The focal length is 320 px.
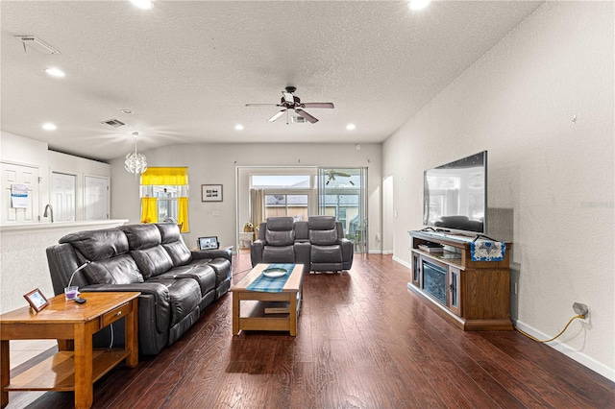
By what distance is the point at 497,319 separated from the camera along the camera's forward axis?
2861mm

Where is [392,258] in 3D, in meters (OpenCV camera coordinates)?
(1.84, 1.17, 6.86)

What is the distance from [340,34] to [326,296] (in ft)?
9.57

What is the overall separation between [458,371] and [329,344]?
944 mm

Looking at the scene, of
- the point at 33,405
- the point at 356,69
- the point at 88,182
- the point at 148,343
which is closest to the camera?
the point at 33,405

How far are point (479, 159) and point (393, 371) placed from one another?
2006 mm

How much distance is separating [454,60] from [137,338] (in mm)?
3989

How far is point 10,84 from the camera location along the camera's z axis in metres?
3.85

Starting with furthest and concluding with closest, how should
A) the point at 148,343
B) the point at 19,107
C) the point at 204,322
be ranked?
the point at 19,107
the point at 204,322
the point at 148,343

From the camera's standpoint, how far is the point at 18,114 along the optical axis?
15.8 ft

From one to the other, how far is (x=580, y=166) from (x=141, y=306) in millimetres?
3279

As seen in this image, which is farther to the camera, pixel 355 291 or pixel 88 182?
pixel 88 182

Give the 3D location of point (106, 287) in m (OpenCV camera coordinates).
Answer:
(-1.48, 0.61, 2.34)

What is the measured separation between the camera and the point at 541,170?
8.57 ft

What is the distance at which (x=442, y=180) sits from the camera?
3.73 meters

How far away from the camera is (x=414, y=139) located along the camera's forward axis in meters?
5.52

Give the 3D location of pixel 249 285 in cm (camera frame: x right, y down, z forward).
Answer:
(-53, 73, 287)

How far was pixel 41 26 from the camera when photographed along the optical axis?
8.89ft

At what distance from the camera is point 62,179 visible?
22.0ft

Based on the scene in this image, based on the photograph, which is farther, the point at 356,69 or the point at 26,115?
the point at 26,115

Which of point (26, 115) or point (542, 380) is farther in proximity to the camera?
point (26, 115)

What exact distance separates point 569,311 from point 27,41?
5042 millimetres

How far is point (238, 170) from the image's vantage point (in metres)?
7.88
